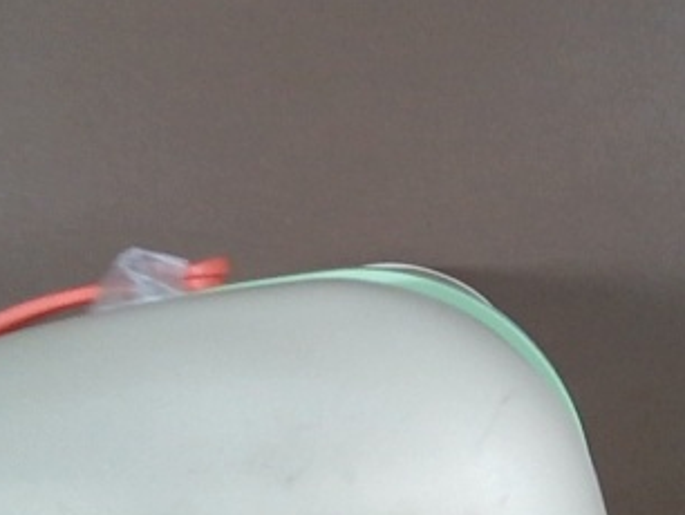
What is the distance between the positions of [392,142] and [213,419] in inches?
8.44

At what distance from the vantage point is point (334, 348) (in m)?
0.17

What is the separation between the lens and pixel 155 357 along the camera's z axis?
7.03 inches

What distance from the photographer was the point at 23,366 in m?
0.19

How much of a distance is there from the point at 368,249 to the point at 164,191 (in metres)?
0.09

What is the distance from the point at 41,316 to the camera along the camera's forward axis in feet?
1.27

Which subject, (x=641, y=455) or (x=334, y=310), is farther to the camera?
(x=641, y=455)

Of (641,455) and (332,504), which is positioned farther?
(641,455)

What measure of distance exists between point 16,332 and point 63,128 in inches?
7.69

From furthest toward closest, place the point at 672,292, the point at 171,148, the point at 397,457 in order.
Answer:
the point at 171,148
the point at 672,292
the point at 397,457

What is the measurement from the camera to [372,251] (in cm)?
36.5

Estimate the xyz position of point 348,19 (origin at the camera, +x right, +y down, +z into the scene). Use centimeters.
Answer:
(0.3, -9.8, 36.5)

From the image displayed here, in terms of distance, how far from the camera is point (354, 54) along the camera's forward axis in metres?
0.36

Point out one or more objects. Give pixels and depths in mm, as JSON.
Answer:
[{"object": "cream lid", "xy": [240, 464], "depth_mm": 167}]

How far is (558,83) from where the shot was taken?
1.162ft

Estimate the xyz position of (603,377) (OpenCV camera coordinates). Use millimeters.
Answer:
(111, 51, 355)

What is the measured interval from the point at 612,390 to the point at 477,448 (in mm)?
214

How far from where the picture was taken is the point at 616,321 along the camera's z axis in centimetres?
35.4
